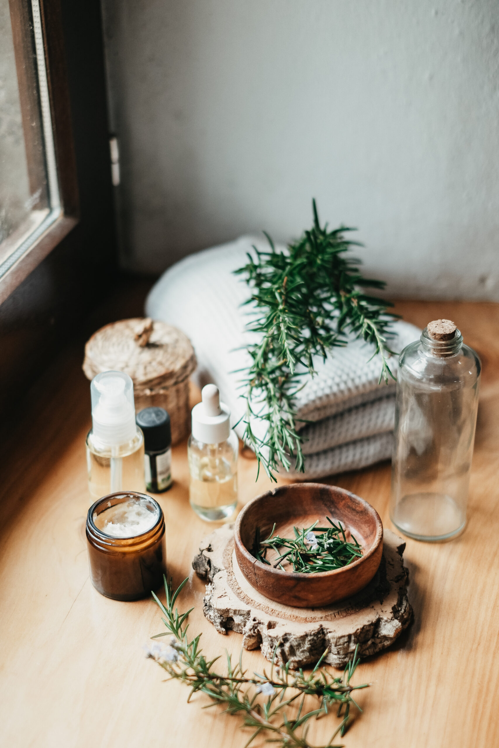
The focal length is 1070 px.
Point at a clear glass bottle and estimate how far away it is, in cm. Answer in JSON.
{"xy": [435, 433], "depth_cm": 79.0}
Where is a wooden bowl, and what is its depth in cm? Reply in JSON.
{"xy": [304, 516], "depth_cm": 77.7}
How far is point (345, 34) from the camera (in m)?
0.958
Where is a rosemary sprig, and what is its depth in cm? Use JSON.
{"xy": [303, 330], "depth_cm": 88.9}
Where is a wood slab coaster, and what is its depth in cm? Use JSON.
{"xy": [303, 623], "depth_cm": 70.0}
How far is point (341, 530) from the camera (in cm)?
74.8
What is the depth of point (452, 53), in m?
0.951
